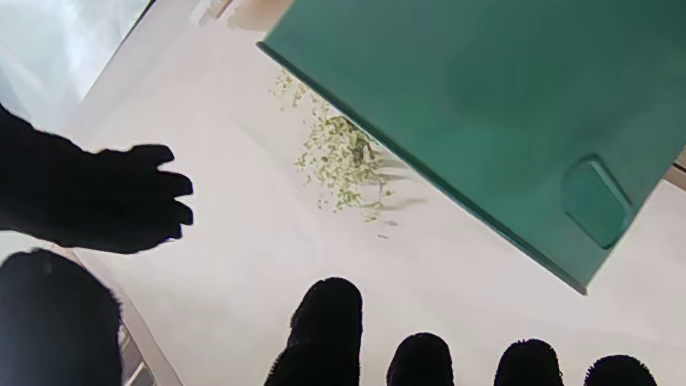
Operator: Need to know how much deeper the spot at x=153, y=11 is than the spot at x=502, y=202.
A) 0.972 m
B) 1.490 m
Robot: A) 0.972 m
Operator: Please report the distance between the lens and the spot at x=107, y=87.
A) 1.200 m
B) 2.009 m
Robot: A) 1.200 m
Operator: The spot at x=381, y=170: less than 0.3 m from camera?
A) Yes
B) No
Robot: B) No
